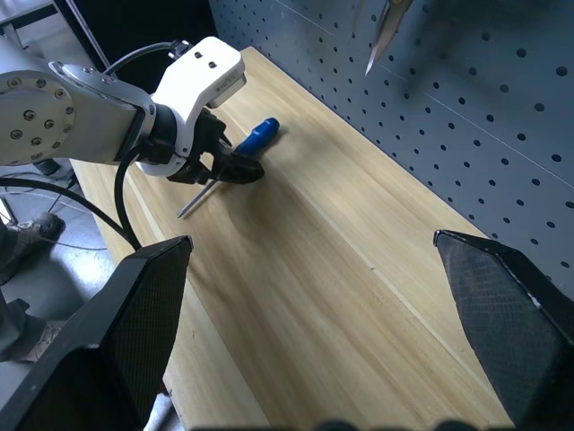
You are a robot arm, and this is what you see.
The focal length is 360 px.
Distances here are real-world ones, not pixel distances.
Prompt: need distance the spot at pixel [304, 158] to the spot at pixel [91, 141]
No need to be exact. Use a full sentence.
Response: The distance of the spot at pixel [304, 158] from the spot at pixel [91, 141] is about 221 mm.

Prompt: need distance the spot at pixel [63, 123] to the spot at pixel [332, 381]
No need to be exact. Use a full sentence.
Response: The distance of the spot at pixel [63, 123] from the spot at pixel [332, 381] is about 251 mm.

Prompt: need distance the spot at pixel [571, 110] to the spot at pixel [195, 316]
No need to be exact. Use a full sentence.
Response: The distance of the spot at pixel [571, 110] from the spot at pixel [195, 316] is about 300 mm.

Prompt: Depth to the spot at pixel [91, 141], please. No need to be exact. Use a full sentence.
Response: Measured from the camera, the spot at pixel [91, 141] is 232 mm away.

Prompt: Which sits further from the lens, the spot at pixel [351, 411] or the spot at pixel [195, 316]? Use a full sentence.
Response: Checking the spot at pixel [195, 316] against the spot at pixel [351, 411], the farther from the camera turns out to be the spot at pixel [195, 316].

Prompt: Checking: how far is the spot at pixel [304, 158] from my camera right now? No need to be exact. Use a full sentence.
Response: The z-distance from the camera to the spot at pixel [304, 158] is 393 mm.

